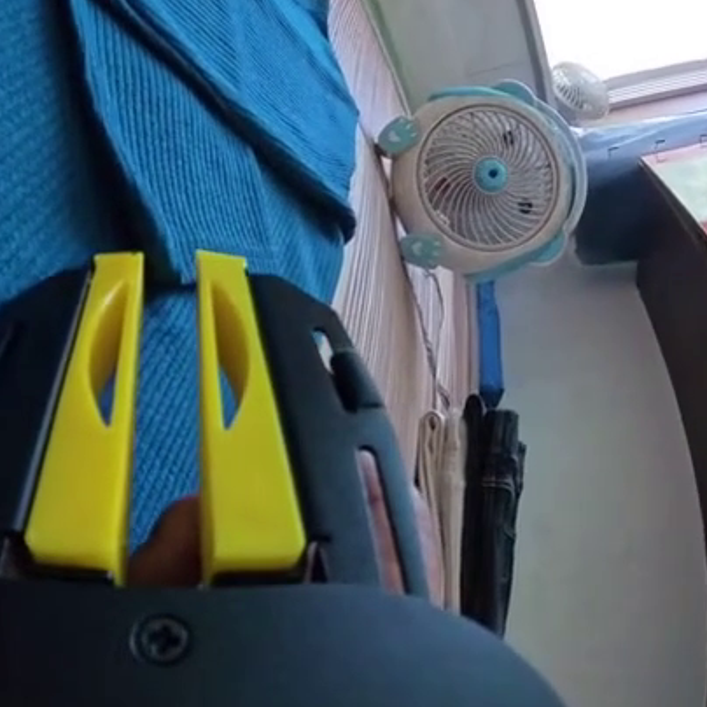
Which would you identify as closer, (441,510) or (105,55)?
(105,55)

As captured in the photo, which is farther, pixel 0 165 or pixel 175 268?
pixel 175 268

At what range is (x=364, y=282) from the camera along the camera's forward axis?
82.8 cm

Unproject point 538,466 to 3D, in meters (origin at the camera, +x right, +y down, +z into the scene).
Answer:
(0.937, 0.564, 2.463)

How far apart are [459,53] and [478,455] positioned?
2.307m

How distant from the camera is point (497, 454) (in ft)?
3.560

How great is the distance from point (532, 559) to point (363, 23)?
2.292m

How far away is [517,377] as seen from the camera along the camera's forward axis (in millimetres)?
2752

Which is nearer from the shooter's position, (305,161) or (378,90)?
(305,161)

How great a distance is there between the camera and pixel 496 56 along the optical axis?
2486 mm

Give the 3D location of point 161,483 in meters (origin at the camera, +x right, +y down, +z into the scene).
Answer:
(-0.121, 0.090, 0.306)

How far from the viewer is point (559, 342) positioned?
279.9 centimetres

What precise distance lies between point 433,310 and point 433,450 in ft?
2.117

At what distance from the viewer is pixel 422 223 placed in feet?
4.147

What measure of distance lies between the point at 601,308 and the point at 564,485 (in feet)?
3.420

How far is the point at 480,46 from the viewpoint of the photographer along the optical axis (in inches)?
96.14

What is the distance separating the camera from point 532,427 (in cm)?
257.6

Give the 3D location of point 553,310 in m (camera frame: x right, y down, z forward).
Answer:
(1.202, -0.209, 2.922)

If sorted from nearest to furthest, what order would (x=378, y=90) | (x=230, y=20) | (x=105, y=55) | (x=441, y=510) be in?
1. (x=105, y=55)
2. (x=230, y=20)
3. (x=441, y=510)
4. (x=378, y=90)

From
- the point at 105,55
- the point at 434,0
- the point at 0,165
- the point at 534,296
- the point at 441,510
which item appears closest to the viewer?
the point at 0,165

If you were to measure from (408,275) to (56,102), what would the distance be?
1.141 metres

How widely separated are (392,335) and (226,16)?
693mm

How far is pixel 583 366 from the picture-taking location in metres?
2.668
